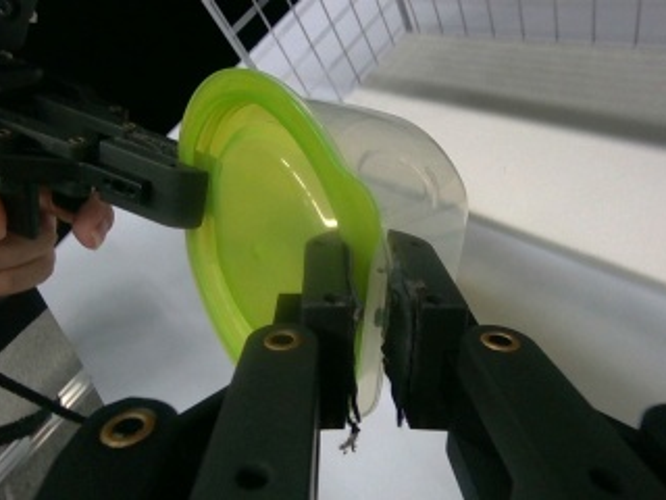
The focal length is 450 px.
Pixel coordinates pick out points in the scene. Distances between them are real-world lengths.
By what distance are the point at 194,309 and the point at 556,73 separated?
0.31 meters

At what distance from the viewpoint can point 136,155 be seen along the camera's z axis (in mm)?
157

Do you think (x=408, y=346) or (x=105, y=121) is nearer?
(x=408, y=346)

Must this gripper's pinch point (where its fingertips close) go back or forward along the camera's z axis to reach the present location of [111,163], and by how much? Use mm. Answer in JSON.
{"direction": "forward", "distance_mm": 47}

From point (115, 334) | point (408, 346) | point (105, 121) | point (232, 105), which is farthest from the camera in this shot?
point (115, 334)

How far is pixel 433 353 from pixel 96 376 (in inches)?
13.91

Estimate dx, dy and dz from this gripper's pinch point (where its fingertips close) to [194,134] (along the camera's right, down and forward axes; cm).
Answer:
(-5.6, -4.9, 5.1)

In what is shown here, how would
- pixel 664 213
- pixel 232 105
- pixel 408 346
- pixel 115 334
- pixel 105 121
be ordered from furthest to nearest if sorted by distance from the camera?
1. pixel 115 334
2. pixel 664 213
3. pixel 105 121
4. pixel 232 105
5. pixel 408 346

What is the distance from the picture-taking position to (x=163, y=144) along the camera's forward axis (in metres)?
0.17

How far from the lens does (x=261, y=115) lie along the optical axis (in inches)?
5.48

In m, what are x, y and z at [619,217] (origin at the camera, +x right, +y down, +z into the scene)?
(0.147, -0.017, 0.236)

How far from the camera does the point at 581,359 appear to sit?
0.22 m

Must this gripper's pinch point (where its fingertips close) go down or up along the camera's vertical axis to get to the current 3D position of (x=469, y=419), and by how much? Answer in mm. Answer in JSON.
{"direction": "down", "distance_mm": 20}

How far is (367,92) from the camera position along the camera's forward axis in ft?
1.27

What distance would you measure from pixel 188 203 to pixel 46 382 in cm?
152.7

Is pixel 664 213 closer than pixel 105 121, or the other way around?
pixel 105 121

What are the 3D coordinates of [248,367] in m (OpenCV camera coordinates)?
(-0.012, 0.017, 0.065)

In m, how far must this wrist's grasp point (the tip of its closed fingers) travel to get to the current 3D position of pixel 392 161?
0.03

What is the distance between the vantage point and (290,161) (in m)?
0.13

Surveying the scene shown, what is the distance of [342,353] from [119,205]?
0.12m

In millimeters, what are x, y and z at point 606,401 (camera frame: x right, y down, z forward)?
(123, 68, 206)

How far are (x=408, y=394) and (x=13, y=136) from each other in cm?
15.3

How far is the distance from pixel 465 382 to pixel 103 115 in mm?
181

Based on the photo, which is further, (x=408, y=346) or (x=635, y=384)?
(x=635, y=384)

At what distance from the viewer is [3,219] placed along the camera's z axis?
0.17m

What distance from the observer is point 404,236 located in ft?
0.34

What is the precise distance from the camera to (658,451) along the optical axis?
5.4 cm
